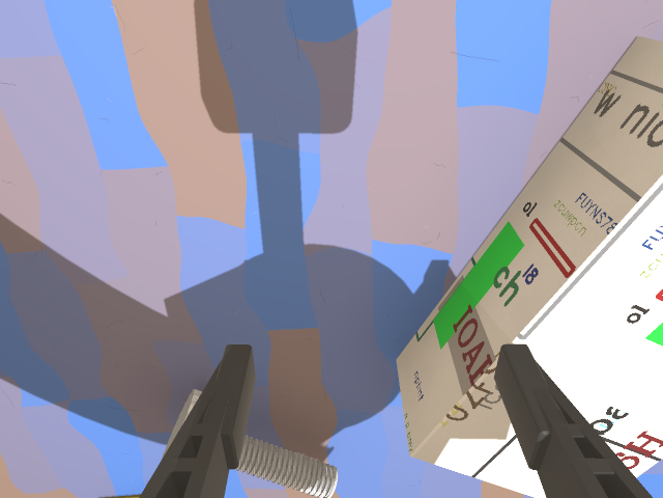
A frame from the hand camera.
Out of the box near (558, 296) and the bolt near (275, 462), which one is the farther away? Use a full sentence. For the box near (558, 296) versus the bolt near (275, 462), the deeper object is the bolt.
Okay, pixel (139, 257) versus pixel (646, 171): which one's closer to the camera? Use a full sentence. Depth-wise, of pixel (139, 257) and pixel (646, 171), the nearer is pixel (646, 171).
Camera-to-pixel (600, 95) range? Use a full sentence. Measured from the camera, pixel (600, 95) is 14.6 cm away.
